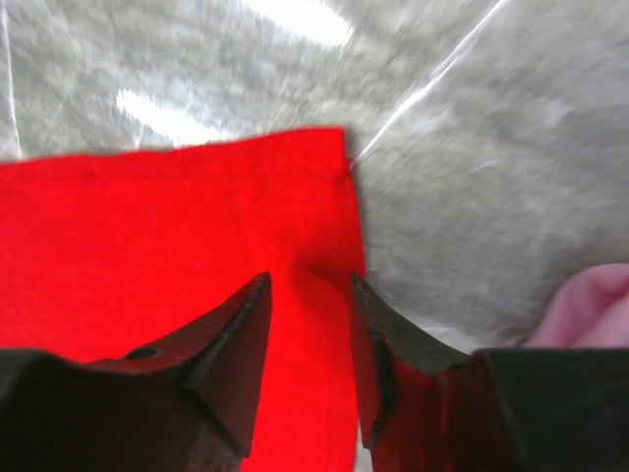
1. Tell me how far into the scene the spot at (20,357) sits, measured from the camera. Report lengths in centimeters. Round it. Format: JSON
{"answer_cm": 3}
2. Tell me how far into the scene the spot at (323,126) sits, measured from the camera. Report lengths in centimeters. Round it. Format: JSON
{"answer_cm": 14}
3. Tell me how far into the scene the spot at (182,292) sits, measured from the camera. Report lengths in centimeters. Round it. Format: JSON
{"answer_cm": 19}
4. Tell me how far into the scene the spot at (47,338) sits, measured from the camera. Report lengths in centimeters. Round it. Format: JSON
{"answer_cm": 23}
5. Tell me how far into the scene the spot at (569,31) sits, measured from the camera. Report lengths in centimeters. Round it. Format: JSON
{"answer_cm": 11}
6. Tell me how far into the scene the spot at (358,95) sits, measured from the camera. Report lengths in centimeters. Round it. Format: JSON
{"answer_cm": 13}
